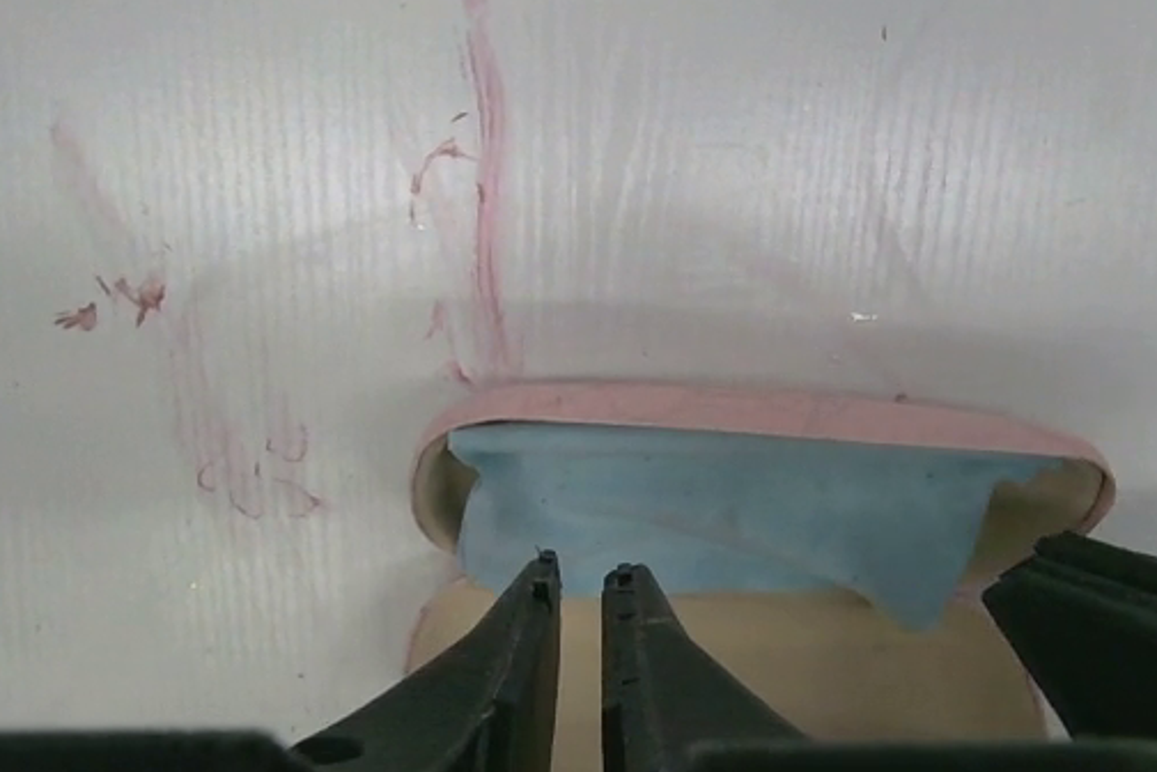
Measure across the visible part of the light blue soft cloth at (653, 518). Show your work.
Real size: about 12.3 cm
Endpoints: (469, 505), (975, 542)
Size in the image = sqrt((975 - 469)^2 + (542 - 505)^2) = 507 px
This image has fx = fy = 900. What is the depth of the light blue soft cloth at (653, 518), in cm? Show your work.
Depth = focal length * real size / size in the image = 900 * 12.3 / 507 = 21.8 cm
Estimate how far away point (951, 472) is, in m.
0.205
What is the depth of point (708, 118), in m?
0.212
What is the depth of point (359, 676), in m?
0.234
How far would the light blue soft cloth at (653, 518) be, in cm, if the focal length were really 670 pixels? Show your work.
Depth = focal length * real size / size in the image = 670 * 12.3 / 507 = 16.3 cm
